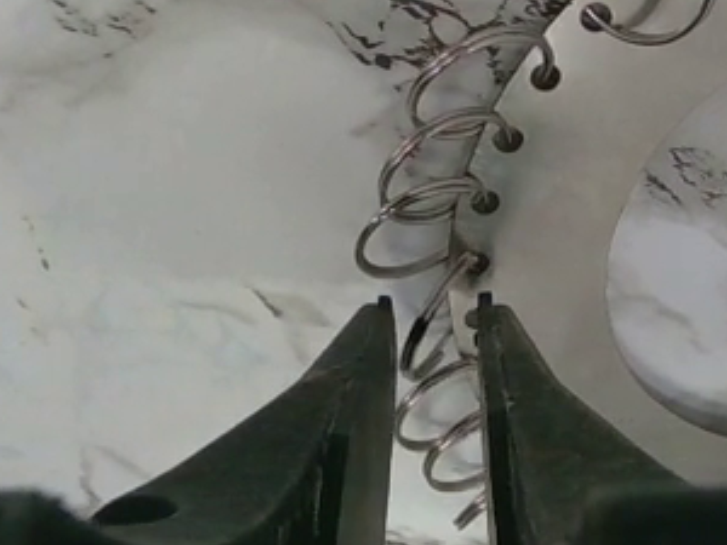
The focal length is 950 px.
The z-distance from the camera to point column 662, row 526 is 33 millimeters.
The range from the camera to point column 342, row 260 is 160 millimeters.
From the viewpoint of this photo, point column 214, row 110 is 143 millimeters away.
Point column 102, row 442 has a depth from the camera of 181 millimeters.
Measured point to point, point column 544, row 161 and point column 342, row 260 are 37 millimeters apart.
